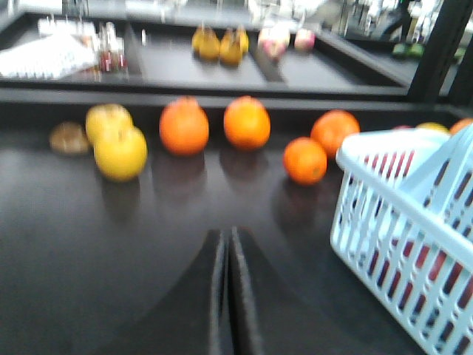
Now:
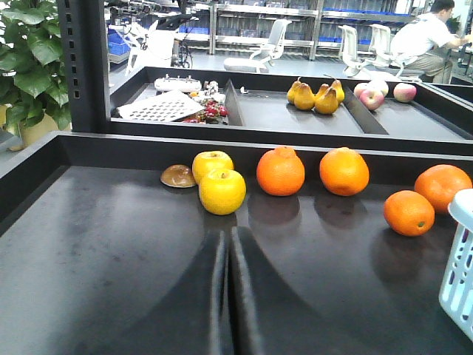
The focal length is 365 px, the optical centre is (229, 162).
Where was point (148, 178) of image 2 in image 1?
[34, 142]
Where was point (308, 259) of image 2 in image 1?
[213, 216]
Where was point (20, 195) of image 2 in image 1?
out of view
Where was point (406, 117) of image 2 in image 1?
[305, 65]
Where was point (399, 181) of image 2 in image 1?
[296, 130]
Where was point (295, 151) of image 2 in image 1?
[199, 105]
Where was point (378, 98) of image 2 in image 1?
[281, 47]
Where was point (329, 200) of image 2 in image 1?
[233, 154]
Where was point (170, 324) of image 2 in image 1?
on the gripper
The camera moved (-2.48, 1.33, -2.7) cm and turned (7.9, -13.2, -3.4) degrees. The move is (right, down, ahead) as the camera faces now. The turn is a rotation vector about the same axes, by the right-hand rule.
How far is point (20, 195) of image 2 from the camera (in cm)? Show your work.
In image 1: out of view, so can't triangulate
Estimated depth ≈ 62.7 cm
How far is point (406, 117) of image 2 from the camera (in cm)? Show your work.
In image 1: (305, 65)
Lens distortion: small
Corrected for the turn = (305, 65) rotated by (-7.9, 13.2, 3.4) degrees = (400, 119)
Parallax in x = 400 - 406 = -6 px, too small to triangulate
Estimated depth ≈ 128.3 cm
